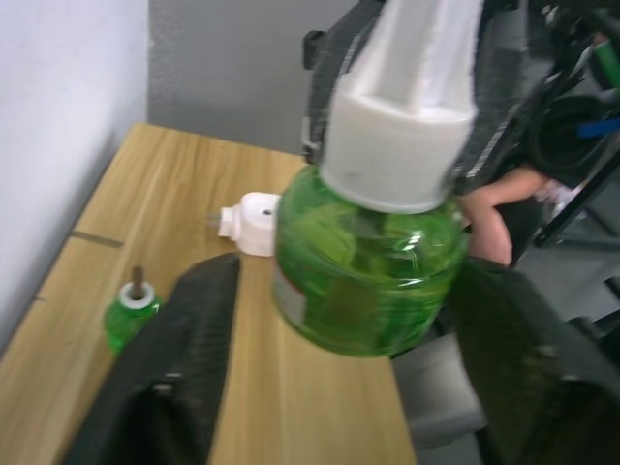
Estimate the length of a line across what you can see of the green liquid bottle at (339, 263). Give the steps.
Real size ≈ 3.9 cm
Endpoints: (276, 248), (448, 289)
Size in the image = √((448 − 276)² + (289 − 248)²) = 177 px
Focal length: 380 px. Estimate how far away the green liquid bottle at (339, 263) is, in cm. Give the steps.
Depth = focal length × real size / size in the image = 380 × 3.9 / 177 = 8.4 cm
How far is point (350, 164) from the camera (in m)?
0.067
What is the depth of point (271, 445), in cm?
26.7
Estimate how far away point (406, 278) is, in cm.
7.8
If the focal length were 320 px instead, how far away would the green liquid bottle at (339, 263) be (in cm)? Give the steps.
Depth = focal length × real size / size in the image = 320 × 3.9 / 177 = 7.1 cm
